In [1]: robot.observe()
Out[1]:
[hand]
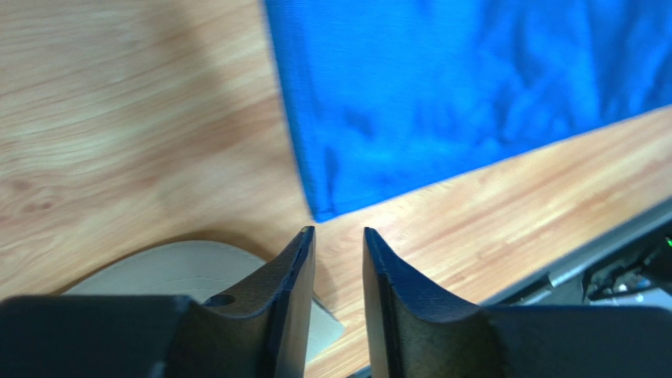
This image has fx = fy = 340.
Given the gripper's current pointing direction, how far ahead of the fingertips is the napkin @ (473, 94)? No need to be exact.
In the pointing direction, the distance still to close between the jaws and the napkin @ (473, 94) is 8 cm.

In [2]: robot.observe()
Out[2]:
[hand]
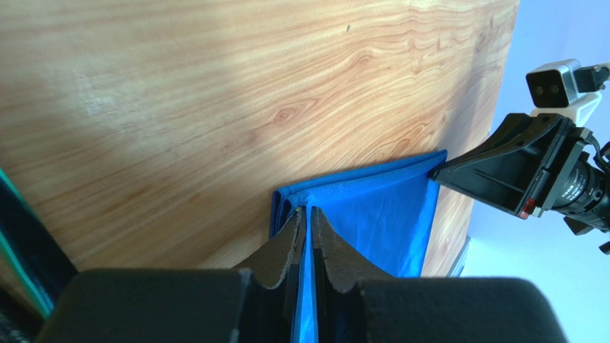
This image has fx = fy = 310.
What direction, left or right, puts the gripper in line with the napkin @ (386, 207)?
The lateral correction needed for the napkin @ (386, 207) is to the right.

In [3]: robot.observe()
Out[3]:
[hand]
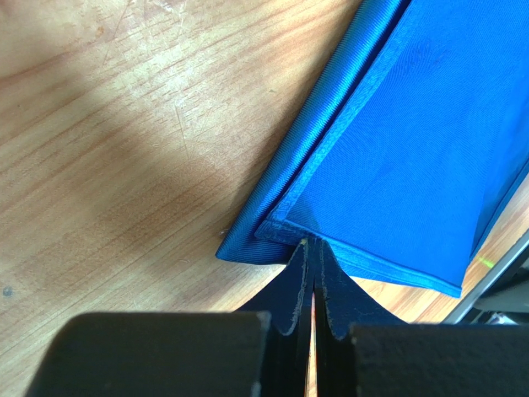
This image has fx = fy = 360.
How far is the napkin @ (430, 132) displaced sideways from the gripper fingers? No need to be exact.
Seen from the wrist camera, the napkin @ (430, 132) is offset from the fingertips by 6 cm to the right.

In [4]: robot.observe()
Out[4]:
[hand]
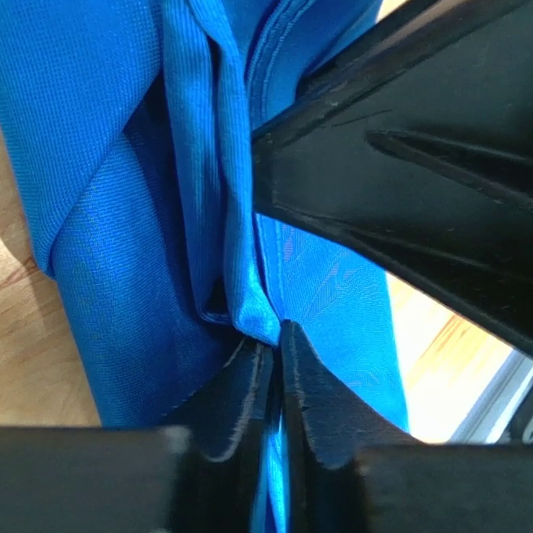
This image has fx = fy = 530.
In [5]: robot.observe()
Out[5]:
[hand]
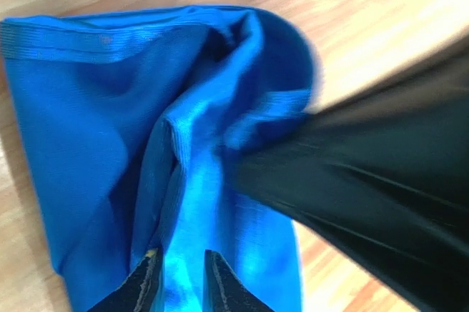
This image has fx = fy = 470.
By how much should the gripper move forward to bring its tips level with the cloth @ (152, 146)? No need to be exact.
Only counting the approach direction, the cloth @ (152, 146) is forward of the fingertip plane by 2 cm.

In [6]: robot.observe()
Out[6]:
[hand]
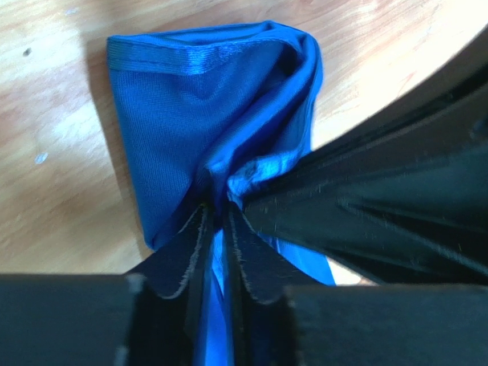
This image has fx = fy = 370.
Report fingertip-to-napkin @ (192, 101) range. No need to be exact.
Straight-line range from the fingertips to the napkin @ (192, 101): 5 cm.

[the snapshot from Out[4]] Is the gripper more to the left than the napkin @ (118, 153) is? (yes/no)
no

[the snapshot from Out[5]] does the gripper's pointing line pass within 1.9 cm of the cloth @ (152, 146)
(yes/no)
no

